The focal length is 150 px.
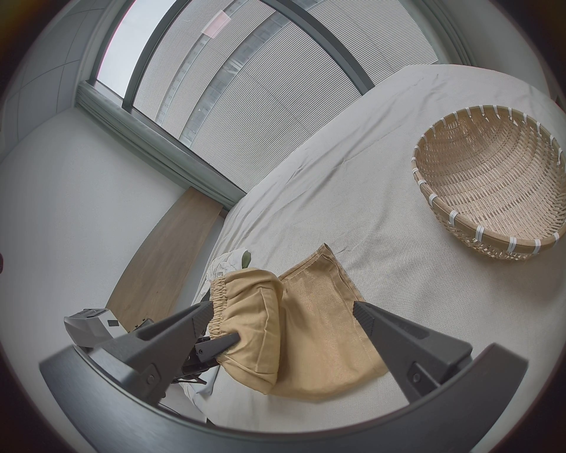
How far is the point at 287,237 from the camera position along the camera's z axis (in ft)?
1.541

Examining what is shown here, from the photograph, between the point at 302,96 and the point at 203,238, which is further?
the point at 203,238

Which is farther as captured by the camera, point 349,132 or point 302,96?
point 302,96

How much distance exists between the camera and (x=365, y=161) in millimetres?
376

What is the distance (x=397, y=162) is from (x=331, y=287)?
1.034 ft

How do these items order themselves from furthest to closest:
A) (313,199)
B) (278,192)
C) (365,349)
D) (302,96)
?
(302,96)
(278,192)
(313,199)
(365,349)

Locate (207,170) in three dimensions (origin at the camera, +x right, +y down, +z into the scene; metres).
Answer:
(-0.673, -0.503, 1.232)

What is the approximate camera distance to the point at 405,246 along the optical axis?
0.640ft

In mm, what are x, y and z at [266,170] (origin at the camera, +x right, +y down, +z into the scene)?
(-138, -498, 1307)

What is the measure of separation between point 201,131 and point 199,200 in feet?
2.047

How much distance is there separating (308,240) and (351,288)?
17.8 centimetres

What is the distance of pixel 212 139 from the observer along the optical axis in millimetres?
1145

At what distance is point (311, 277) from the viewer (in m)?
0.297

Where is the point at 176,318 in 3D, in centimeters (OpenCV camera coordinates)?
(-5.3, 4.6, 6.0)

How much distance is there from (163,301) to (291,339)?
0.951m

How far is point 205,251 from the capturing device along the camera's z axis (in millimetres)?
1180

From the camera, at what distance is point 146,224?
3.109ft

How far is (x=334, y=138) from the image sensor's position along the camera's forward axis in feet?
2.064

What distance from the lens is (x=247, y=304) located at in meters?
0.199

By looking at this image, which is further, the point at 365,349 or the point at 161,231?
the point at 161,231

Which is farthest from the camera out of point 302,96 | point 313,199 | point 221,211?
point 221,211

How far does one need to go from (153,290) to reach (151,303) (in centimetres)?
8.4

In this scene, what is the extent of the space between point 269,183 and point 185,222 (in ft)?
2.530
